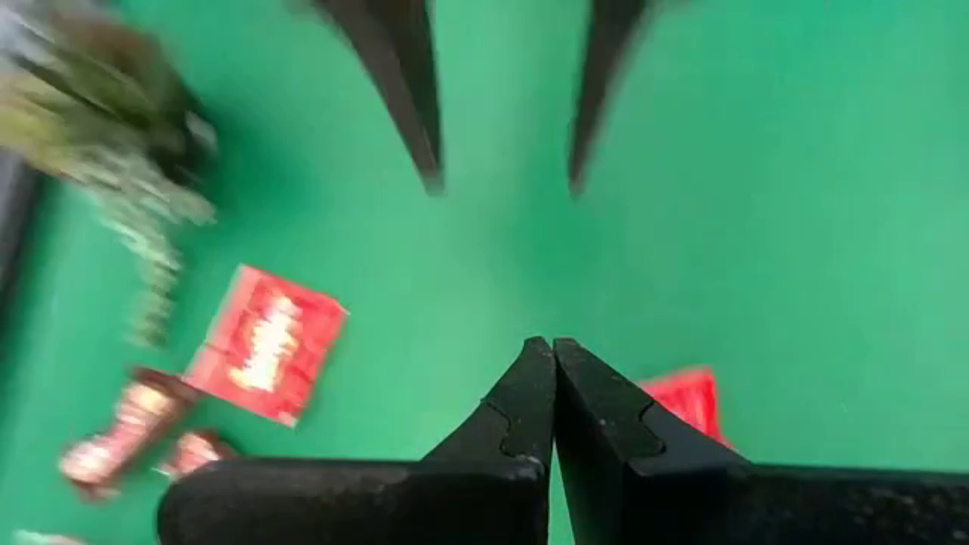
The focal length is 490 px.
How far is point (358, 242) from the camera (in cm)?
33.0
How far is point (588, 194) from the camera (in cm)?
31.9
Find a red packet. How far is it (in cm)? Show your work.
Location: (274, 332)
Edge pixels: (239, 407), (294, 283)
Apparent size = √((294 - 239)² + (407 - 283)²) = 136 px
Physical size ≈ 8.5 cm
Depth = focal length × physical size / apparent size = 490 × 8.5 / 136 = 30.6 cm
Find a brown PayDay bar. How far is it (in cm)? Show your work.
Location: (159, 398)
Edge pixels: (76, 485), (174, 376)
Apparent size = √((174 - 76)² + (485 - 376)²) = 147 px
Physical size ≈ 8.8 cm
Depth = focal length × physical size / apparent size = 490 × 8.8 / 147 = 29.3 cm
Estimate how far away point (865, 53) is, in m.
0.315
